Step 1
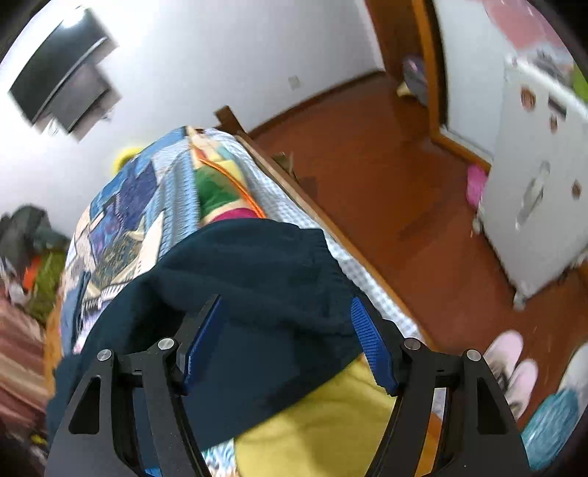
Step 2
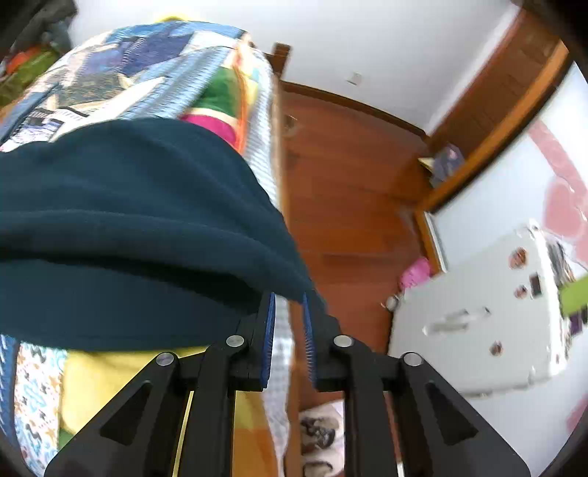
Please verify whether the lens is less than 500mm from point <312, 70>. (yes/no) no
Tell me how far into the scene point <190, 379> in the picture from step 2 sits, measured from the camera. 63mm
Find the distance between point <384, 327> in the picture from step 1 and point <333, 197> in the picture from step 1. 1015mm
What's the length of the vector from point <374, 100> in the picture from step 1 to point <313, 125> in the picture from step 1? 521mm
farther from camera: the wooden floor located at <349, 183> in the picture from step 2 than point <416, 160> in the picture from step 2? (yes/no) no
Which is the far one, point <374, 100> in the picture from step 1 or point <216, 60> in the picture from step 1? point <374, 100> in the picture from step 1
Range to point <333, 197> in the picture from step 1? 1050mm
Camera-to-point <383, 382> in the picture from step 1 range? 65mm
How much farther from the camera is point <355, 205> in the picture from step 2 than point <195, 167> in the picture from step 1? 651mm
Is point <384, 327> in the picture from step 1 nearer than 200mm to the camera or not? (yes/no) yes
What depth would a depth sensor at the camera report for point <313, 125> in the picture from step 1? 1447mm
